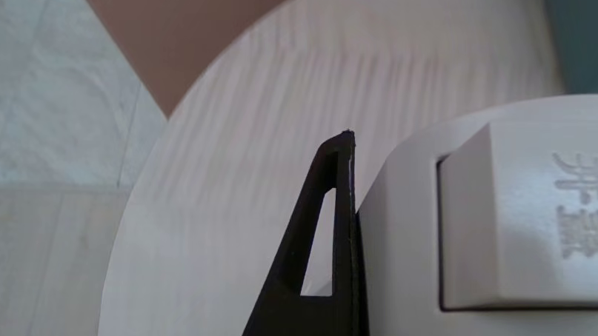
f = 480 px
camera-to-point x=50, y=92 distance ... 52.7 inches.
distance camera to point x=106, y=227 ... 46.4 inches.
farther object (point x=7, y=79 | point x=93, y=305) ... Point x=7, y=79.
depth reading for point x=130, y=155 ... 49.2 inches.
